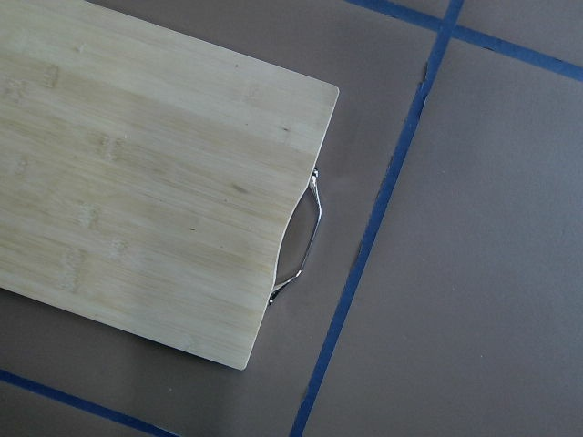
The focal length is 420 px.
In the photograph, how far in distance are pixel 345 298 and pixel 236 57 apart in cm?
21.2

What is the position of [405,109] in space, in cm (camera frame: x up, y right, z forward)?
(8.6, 9.1, 33.5)

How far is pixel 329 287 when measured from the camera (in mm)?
350

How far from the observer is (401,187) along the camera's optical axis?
1.119 feet

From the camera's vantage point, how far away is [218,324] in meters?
0.34

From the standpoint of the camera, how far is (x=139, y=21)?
1.072 feet

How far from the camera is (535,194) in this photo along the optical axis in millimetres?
338

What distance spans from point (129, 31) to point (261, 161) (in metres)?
0.14

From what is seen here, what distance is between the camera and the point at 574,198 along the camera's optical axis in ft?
1.11

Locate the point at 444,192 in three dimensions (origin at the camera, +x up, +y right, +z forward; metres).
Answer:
(0.020, 0.124, 0.340)

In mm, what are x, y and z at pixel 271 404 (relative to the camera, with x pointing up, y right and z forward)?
(-161, -18, 359)

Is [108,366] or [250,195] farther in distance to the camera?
[108,366]

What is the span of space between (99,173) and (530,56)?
1.152ft

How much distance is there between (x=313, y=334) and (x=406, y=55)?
23.9 centimetres

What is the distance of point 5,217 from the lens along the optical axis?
0.34 meters

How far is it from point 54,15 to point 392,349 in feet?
1.26

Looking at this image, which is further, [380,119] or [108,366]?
[108,366]

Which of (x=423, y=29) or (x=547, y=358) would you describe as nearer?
(x=423, y=29)

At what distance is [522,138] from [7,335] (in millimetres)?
458

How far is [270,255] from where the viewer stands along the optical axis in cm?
33.7

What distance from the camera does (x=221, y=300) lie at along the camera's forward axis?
341mm
